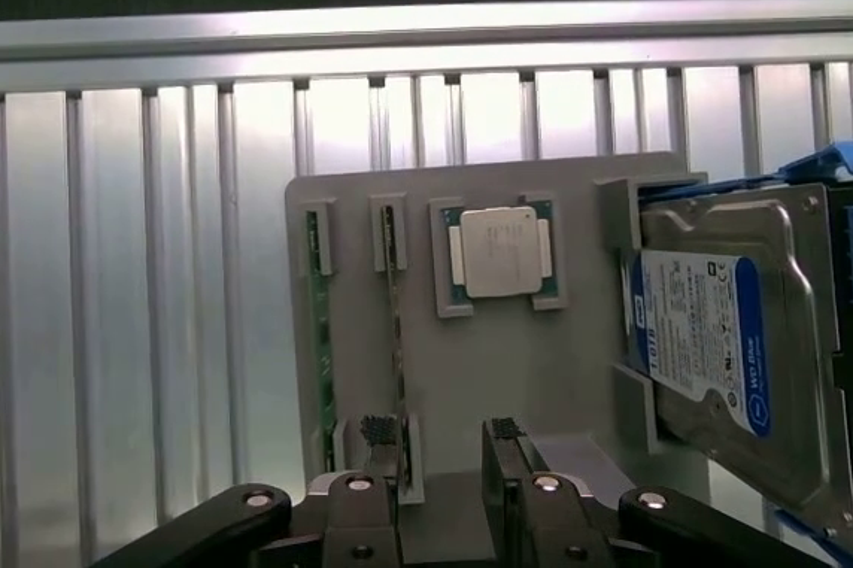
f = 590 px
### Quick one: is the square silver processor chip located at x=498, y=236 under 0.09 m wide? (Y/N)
Y

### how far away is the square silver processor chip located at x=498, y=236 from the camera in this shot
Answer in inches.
11.3 in

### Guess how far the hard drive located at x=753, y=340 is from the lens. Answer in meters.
0.190 m

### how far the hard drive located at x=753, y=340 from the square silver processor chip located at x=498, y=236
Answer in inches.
4.9 in

